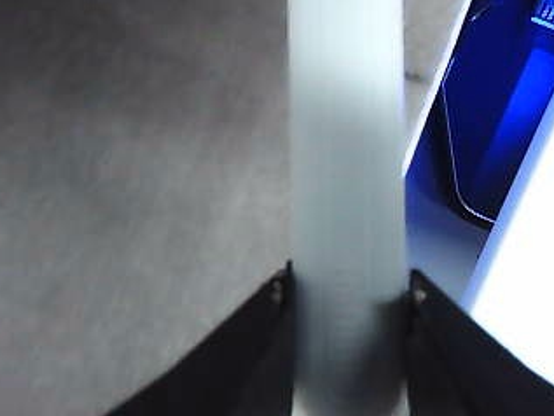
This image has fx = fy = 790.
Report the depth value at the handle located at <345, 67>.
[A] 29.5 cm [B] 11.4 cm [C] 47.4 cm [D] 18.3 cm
B
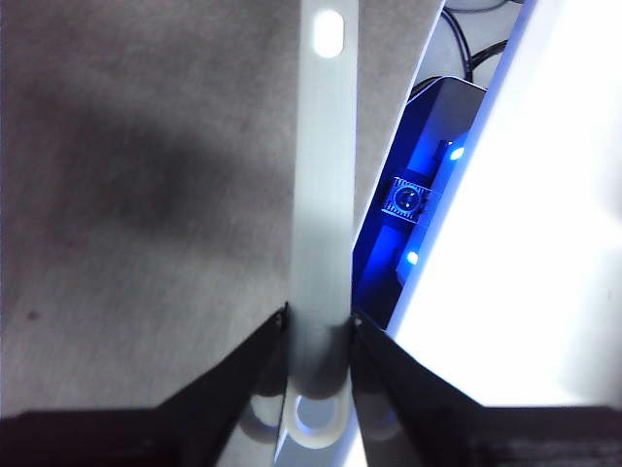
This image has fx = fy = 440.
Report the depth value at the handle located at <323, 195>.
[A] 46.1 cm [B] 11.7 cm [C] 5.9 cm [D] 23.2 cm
B
